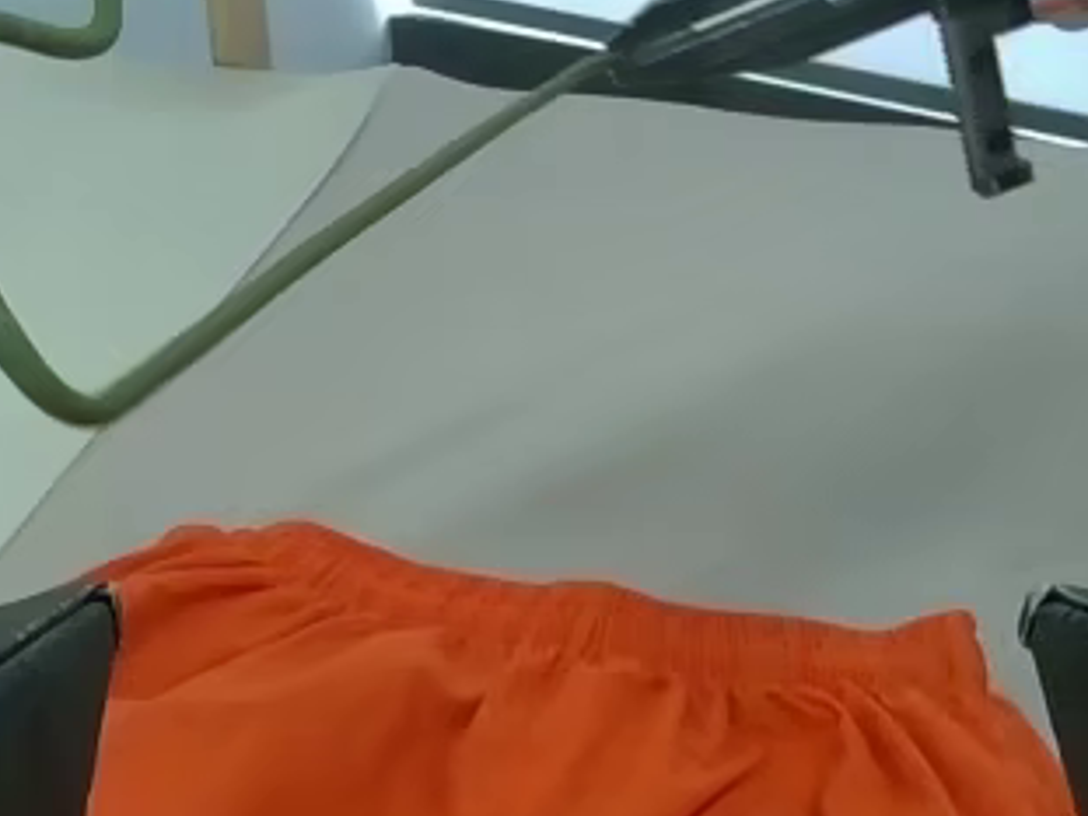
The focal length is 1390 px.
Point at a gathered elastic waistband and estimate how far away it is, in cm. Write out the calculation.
Pixel: (557, 621)
Edge pixels: (268, 569), (985, 668)
Size in the image = √((985 − 268)² + (668 − 569)²) = 724 px
True size ≈ 21.7 cm
Distance from the camera = focal length × true size / size in the image = 1390 × 21.7 / 724 = 41.7 cm
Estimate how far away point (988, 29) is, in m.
0.303
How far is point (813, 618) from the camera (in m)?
0.453
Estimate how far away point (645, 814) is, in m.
0.361
